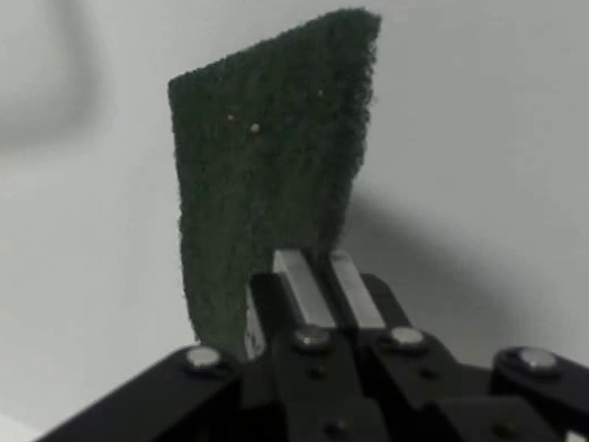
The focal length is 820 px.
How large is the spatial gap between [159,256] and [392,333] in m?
0.220

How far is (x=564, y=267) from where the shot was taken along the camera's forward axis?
0.894 ft

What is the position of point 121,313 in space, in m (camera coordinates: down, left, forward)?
(0.042, 0.078, 0.366)

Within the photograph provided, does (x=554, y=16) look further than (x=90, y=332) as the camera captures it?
No

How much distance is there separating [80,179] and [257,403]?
241mm

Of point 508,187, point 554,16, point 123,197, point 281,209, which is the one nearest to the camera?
point 281,209

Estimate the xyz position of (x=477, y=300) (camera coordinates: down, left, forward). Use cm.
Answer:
(2.7, -6.0, 29.0)

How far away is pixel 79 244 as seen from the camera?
360 mm

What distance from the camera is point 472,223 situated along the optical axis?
0.913 ft

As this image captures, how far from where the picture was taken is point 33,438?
0.427m

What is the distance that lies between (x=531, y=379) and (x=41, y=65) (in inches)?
10.19

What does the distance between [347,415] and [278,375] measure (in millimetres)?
20

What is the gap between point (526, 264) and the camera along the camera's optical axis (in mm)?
277

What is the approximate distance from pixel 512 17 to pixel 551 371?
0.478 feet

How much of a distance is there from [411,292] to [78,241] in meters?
0.151

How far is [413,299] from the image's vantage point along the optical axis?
300 millimetres

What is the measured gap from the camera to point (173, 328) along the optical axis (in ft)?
1.167

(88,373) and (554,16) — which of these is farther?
(88,373)

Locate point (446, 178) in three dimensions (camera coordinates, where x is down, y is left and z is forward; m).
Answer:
(-0.014, -0.048, 0.275)

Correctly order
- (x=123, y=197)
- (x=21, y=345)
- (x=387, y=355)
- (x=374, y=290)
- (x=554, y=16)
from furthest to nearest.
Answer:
(x=21, y=345) → (x=123, y=197) → (x=554, y=16) → (x=374, y=290) → (x=387, y=355)

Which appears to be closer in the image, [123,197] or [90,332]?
[123,197]

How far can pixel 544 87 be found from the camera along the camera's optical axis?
0.251 m

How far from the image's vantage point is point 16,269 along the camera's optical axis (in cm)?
38.6
